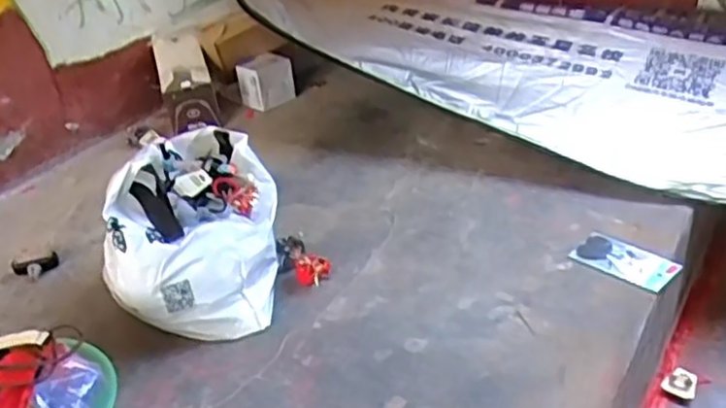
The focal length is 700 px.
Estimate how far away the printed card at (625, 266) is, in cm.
99.1
